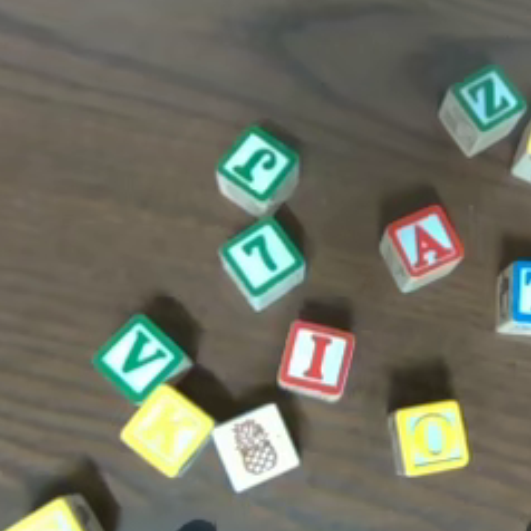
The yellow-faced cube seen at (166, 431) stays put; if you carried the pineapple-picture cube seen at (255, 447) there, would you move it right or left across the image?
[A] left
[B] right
A
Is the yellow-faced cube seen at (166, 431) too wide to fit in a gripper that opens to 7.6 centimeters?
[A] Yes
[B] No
B
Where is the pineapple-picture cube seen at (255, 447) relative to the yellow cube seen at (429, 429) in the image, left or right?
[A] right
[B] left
B
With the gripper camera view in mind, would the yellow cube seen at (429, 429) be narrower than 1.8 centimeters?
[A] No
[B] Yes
A
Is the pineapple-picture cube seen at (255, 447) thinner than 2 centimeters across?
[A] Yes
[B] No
B
